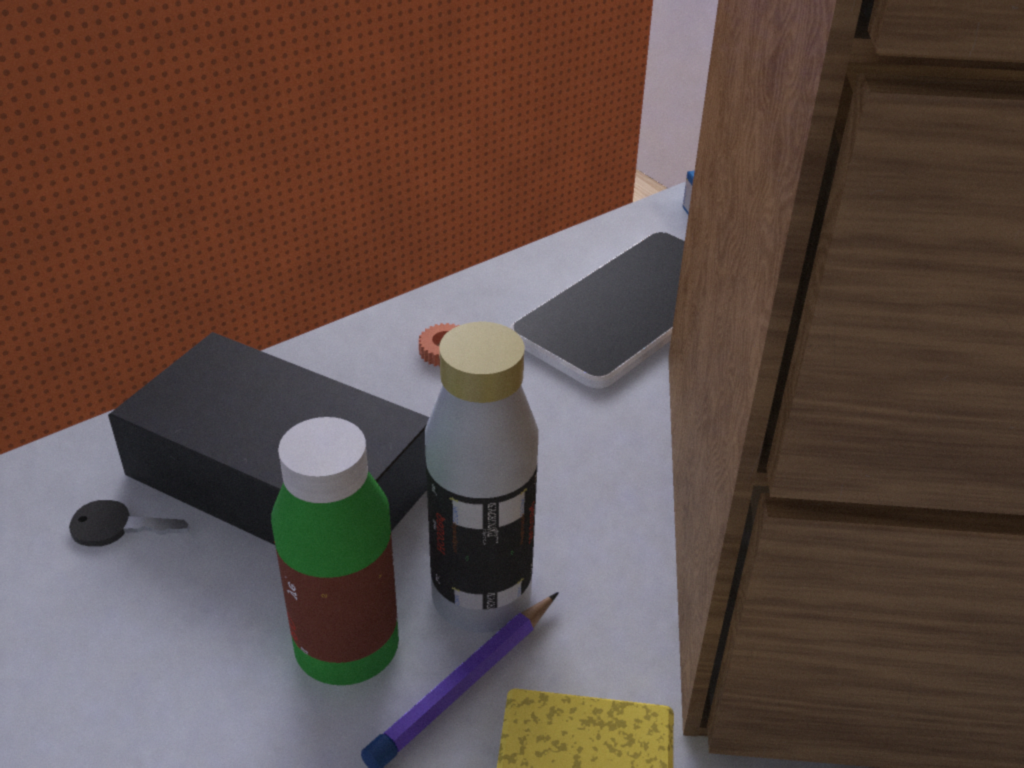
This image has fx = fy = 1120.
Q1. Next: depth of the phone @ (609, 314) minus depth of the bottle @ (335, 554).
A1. Approximately 9.0 inches

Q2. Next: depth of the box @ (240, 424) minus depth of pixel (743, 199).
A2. Approximately 5.3 inches

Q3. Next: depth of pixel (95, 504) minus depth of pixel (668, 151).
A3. Approximately -70.3 inches

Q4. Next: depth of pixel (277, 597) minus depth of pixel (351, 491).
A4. Approximately 3.5 inches

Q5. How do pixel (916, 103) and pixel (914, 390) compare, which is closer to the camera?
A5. Pixel (916, 103)

